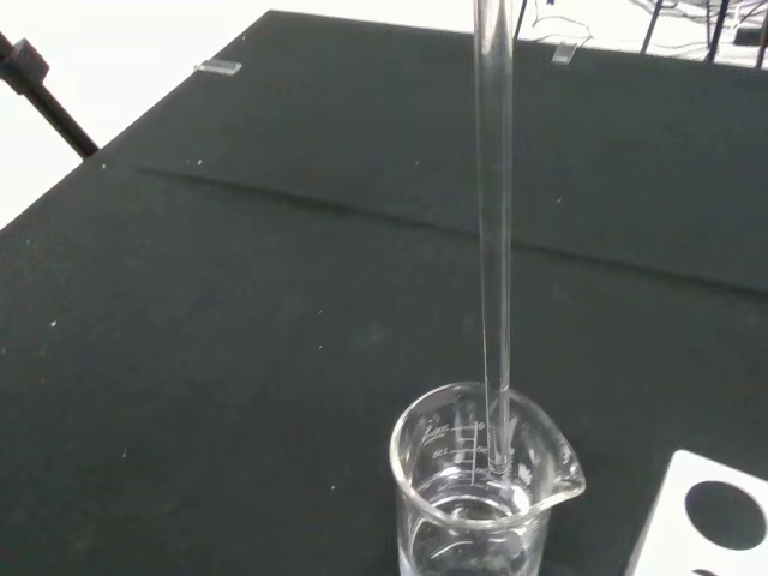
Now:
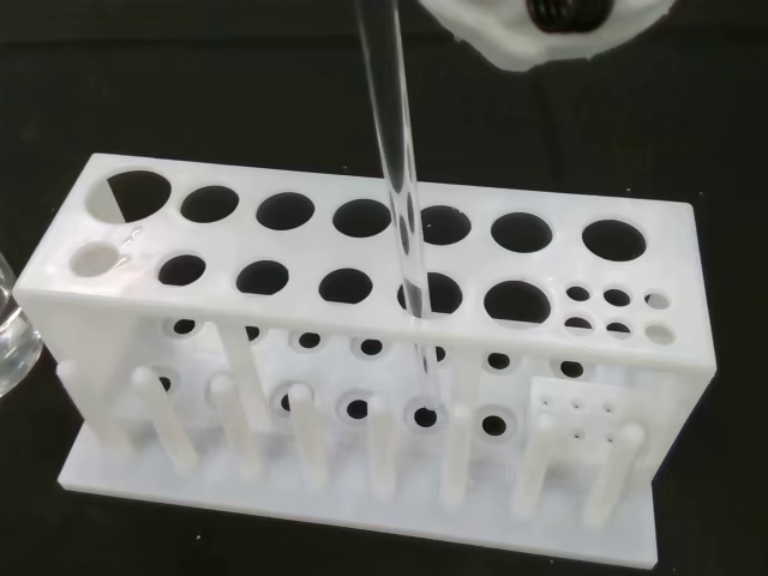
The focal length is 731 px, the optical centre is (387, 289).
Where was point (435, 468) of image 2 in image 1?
out of view
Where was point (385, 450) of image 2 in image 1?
out of view
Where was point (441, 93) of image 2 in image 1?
out of view
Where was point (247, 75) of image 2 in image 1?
[710, 326]
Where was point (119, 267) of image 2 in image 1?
out of view
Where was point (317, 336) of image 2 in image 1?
out of view
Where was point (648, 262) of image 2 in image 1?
out of view
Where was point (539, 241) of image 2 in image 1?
out of view
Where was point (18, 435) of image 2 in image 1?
out of view
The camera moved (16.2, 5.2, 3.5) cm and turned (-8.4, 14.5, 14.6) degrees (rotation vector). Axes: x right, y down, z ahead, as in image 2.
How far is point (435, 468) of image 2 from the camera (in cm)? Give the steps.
In image 1: out of view, so can't triangulate
Depth: about 29.4 cm
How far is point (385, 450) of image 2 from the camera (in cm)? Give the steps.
In image 1: out of view, so can't triangulate
Depth: about 26.0 cm
